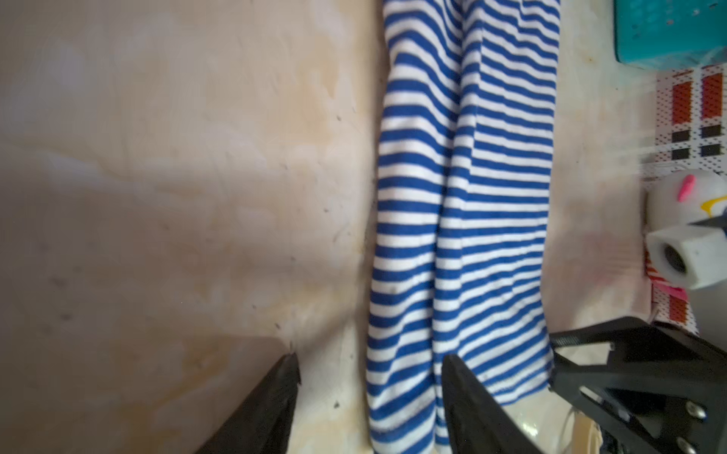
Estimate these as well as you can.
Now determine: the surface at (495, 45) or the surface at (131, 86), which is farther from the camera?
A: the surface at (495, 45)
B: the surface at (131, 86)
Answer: A
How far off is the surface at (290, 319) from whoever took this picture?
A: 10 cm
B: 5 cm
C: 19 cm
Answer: A
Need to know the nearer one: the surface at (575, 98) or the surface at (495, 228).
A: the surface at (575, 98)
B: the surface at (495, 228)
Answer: B
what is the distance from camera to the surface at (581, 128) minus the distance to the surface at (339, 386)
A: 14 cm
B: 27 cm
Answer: A
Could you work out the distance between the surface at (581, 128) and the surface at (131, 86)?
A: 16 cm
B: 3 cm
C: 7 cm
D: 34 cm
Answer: D
